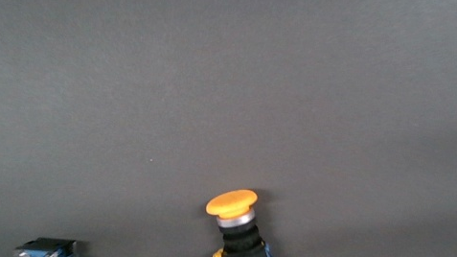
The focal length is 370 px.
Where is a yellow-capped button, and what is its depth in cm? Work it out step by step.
Position in the image: (231, 204)
Endpoints: (207, 211), (257, 197)
Apparent span = √((257 - 207)² + (211 - 197)²) = 52 px
Physical span ≈ 3.8 cm
Distance = focal length · physical span / apparent span = 370 · 3.8 / 52 = 27.0 cm
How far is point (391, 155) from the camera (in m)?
0.28
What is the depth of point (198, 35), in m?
0.27
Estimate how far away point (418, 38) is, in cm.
26.6
